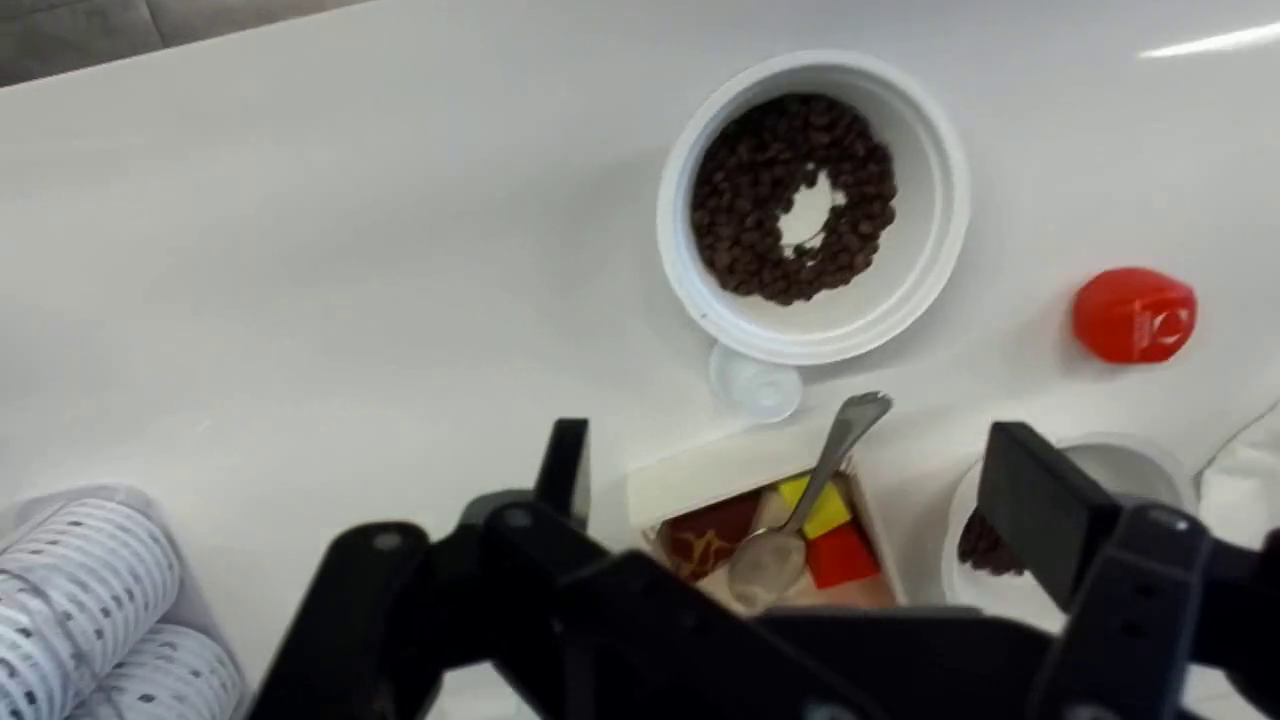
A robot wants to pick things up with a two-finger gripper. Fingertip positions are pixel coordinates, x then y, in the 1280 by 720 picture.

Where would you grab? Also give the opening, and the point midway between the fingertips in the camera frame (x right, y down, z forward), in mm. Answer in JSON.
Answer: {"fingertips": [[912, 561], [965, 540]], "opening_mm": 36, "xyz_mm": [196, 125, 485]}

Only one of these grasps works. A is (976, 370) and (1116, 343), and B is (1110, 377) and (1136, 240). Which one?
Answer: B

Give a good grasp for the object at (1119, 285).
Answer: [[1083, 369], [1158, 253]]

